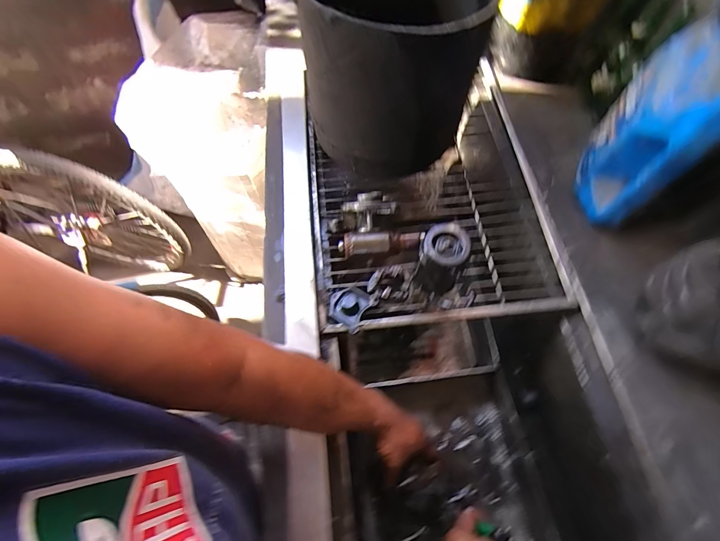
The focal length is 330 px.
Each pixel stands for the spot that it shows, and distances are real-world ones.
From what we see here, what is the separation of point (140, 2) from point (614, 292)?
1.482 meters

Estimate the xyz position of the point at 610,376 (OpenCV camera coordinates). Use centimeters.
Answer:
(37.6, 15.8, 50.2)

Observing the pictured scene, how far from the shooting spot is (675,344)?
459mm

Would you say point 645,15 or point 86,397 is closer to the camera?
point 86,397

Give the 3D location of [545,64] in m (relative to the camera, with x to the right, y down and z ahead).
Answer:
(0.456, -0.507, 0.823)

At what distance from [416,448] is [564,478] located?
0.303 meters

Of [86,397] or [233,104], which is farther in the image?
[233,104]

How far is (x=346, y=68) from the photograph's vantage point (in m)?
0.468

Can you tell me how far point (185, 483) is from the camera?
28.6 cm

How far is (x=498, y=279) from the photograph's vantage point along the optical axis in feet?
1.871

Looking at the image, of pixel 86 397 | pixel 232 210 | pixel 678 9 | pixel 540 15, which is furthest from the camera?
pixel 232 210

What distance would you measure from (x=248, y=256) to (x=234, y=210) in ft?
1.095

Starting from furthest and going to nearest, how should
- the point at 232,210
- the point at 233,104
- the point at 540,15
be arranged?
the point at 232,210 > the point at 233,104 > the point at 540,15

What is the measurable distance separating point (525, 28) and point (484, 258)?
47.0cm

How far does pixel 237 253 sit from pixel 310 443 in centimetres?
105.4

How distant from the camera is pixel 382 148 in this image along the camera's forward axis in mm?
611

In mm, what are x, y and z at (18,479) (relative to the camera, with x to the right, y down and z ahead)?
(-175, 107, 172)

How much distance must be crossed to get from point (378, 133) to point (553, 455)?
2.171ft

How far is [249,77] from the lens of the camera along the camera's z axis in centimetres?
100.1

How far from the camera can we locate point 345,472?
1.535ft

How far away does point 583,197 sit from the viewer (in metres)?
0.611

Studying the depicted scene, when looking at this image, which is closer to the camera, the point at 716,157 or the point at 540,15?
the point at 716,157

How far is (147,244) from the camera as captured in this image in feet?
4.338
